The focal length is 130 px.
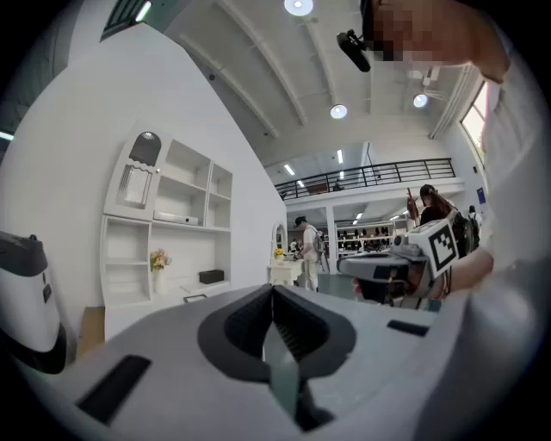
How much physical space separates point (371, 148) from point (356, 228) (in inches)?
143.74

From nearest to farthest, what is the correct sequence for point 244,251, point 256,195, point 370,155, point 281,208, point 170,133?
point 170,133 → point 244,251 → point 256,195 → point 281,208 → point 370,155

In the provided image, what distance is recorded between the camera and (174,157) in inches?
35.95

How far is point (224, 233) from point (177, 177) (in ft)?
2.27

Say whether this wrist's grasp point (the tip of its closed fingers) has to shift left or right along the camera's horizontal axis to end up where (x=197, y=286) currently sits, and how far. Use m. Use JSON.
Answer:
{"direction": "left", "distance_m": 0.656}

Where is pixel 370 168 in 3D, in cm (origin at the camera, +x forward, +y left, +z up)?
(418.0, -369.3, 199.6)

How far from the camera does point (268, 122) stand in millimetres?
4433

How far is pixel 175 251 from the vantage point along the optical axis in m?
0.92

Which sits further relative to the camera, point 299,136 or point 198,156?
point 299,136

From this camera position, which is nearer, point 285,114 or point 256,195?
point 256,195

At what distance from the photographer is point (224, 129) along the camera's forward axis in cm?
152.9

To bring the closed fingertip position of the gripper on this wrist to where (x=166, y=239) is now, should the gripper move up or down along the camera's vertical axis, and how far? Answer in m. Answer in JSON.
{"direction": "down", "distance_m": 0.109}

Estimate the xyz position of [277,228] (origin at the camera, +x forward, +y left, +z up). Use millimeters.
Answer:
(2560, -48, -176)

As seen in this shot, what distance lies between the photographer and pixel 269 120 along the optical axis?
4.48 meters

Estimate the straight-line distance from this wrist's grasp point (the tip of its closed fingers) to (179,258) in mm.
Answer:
1200

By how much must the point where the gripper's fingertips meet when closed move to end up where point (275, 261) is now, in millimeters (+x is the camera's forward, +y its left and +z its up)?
(2130, 11, -686)

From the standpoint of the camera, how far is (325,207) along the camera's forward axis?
4375mm

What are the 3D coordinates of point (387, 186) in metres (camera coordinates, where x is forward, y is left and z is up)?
(3.466, -3.754, 1.114)

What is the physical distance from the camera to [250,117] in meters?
4.33

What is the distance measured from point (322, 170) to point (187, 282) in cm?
641.6

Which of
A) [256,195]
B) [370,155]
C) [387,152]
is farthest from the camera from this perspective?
[370,155]

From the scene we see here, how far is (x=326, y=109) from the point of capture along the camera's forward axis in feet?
12.46

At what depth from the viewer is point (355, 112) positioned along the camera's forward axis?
11.768 ft

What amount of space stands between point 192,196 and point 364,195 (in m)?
4.71

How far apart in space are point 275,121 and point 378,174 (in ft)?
14.75

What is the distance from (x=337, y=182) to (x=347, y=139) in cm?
181.9

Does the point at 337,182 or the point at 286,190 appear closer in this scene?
the point at 337,182
